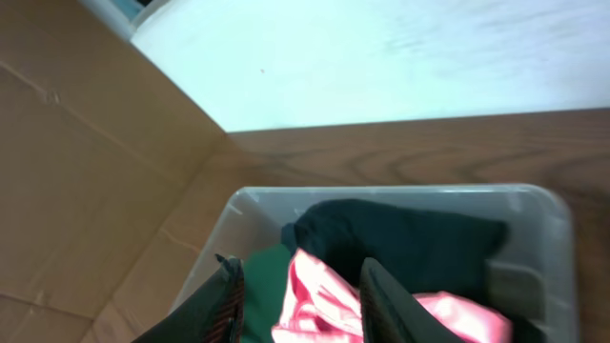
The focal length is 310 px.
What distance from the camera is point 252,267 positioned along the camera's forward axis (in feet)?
1.210

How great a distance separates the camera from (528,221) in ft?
0.775

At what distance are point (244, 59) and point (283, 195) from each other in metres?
0.346

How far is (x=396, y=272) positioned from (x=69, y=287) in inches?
31.11

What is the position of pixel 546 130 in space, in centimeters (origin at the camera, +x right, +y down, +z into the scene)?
(31.6, -5.2, 39.6)

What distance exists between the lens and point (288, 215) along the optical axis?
44.5 centimetres

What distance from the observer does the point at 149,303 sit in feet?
2.152

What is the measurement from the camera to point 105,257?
75.6 centimetres

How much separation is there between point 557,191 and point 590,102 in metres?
0.136

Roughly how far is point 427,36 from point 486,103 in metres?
0.138

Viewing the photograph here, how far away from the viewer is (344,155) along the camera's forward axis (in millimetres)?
587

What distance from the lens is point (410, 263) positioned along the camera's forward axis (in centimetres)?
25.7

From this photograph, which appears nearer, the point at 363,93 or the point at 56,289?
the point at 363,93

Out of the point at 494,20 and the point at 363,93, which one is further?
the point at 363,93

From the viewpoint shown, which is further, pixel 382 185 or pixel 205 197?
pixel 205 197

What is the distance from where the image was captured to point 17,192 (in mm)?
641

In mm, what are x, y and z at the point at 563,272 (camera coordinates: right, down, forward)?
(166, 65, 195)

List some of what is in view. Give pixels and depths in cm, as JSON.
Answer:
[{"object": "dark garment", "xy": [400, 237], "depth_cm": 27.9}, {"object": "pink garment", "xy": [315, 292], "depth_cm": 25.9}]
